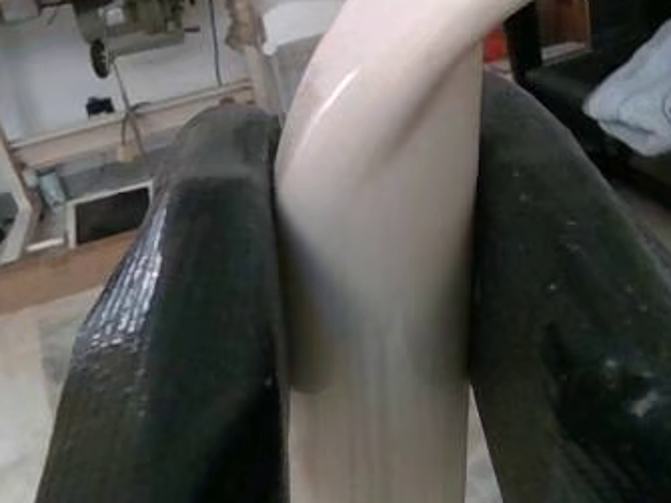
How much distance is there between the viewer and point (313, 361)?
0.083m

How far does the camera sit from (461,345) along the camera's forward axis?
8.7cm

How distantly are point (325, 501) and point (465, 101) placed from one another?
0.160ft

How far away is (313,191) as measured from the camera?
68mm

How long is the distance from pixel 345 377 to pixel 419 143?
0.093 feet

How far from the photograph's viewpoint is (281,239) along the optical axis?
0.074m

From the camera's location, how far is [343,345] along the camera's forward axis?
0.081 meters

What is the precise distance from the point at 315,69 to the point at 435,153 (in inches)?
0.53

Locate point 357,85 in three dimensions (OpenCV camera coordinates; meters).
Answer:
(0.002, -0.013, 0.062)

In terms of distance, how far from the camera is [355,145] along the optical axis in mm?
65

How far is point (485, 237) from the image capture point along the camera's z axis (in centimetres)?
7.5

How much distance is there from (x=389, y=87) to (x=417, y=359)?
1.30 inches

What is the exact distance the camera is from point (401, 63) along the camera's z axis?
60 mm

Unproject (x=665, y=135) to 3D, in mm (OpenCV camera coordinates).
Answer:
(376, -134, 939)

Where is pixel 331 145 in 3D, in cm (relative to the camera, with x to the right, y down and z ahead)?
(0.0, -0.9, 6.5)

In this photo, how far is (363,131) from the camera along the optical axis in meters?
0.064
